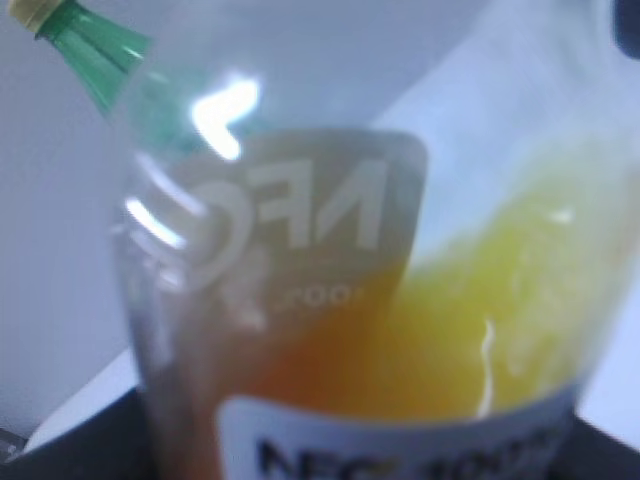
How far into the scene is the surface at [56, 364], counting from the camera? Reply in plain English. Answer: Close to 51.9 cm.
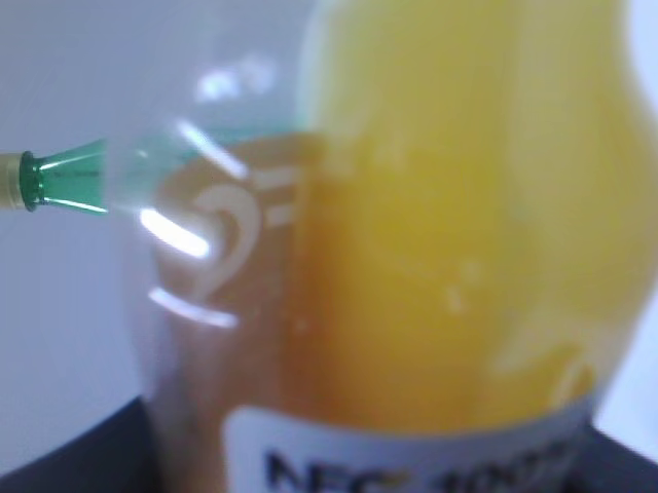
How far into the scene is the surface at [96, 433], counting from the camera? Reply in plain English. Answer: Close to 7.6 cm.
